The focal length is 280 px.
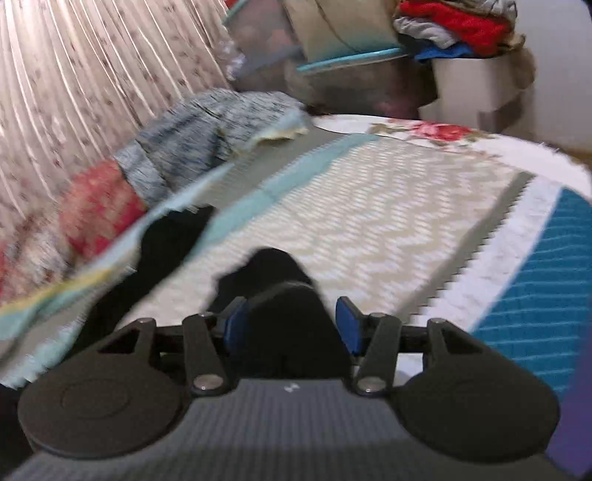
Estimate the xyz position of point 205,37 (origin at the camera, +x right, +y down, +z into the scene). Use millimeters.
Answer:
(-432, -962, 971)

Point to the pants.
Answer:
(285,315)

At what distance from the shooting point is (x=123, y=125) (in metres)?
0.958

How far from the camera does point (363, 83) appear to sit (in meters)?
0.557

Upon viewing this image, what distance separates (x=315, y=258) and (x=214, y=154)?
0.469 m

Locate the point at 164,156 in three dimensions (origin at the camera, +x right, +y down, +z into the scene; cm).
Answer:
(-34.1, -22.3, 62.4)

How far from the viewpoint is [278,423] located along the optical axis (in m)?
0.045

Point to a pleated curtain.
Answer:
[74, 74]

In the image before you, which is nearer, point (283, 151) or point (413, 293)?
point (413, 293)

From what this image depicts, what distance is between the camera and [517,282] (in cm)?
15.6

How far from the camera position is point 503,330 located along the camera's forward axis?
0.139 metres

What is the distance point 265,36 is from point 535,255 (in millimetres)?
1017

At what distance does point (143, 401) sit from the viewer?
45 mm

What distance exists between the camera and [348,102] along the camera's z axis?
64.1cm

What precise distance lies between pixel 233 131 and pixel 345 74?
310 millimetres

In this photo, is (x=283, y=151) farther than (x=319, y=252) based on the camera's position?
Yes

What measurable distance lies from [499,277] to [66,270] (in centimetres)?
79.1

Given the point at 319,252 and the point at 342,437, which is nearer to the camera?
the point at 342,437

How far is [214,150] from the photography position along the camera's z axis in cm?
62.3
